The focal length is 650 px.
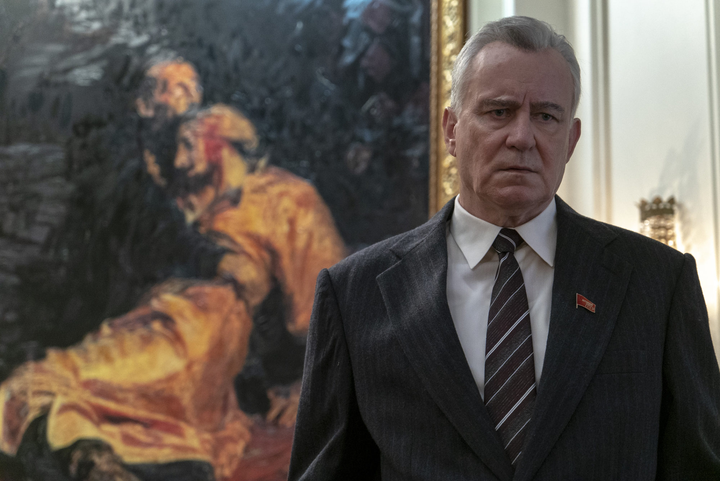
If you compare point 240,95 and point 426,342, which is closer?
point 426,342

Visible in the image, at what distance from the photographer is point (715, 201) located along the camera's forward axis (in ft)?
12.1

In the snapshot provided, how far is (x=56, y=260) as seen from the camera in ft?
15.3

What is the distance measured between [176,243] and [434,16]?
9.06 feet

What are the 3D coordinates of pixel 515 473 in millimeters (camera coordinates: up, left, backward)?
(-548, -365, -1533)

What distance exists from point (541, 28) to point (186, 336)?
359cm

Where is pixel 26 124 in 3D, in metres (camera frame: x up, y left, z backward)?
(0.85, 2.44, -4.76)

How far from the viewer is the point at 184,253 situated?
480 cm

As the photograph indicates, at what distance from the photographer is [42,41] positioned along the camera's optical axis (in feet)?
15.9

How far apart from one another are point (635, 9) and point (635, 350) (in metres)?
3.61

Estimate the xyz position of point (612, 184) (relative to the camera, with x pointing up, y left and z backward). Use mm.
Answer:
(402, -1798, -4648)

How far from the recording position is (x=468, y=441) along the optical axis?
1593 mm

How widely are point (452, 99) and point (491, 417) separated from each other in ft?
3.21

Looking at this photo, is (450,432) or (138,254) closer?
(450,432)

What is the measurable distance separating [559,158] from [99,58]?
4.11 m

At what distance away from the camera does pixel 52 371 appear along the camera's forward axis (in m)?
4.55

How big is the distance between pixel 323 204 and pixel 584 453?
374 centimetres

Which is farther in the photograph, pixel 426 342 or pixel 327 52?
pixel 327 52

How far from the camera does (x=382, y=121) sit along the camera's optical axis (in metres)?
5.24

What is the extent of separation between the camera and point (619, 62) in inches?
182

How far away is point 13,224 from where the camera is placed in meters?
4.64
